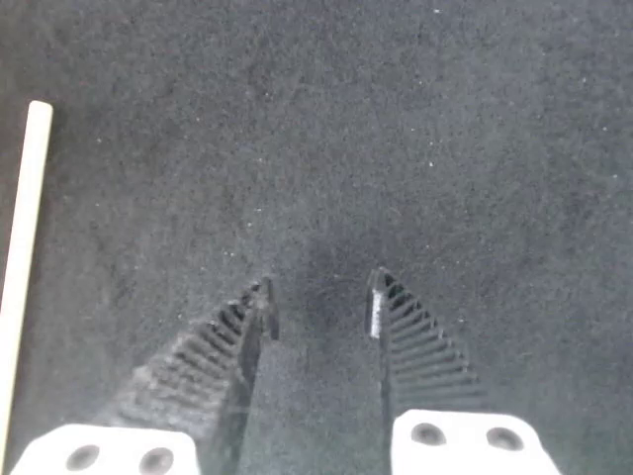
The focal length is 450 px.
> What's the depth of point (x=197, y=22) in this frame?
0.132 m
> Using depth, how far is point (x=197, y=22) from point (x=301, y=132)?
0.044 m
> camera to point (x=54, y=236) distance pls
0.139 m
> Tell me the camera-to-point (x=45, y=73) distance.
0.135 m
